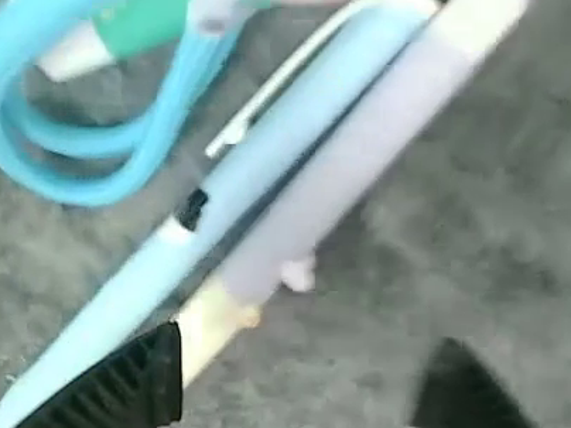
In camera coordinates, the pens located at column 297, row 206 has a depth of 13 cm.
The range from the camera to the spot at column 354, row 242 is 14 cm.
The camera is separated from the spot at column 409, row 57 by 13 cm.
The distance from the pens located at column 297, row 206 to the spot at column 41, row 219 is 6 cm.
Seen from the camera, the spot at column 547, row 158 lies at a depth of 14 cm.
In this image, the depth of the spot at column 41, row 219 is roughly 14 cm.
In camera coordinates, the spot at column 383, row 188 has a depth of 14 cm.
